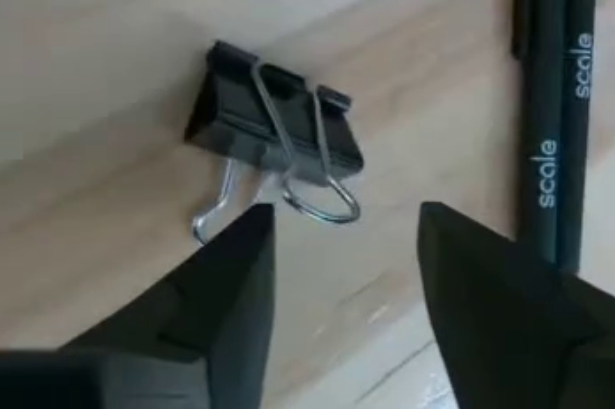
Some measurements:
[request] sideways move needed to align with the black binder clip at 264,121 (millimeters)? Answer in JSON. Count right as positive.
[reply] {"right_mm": -18}
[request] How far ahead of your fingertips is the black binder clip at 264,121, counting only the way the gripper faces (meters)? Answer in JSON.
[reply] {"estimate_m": 0.005}
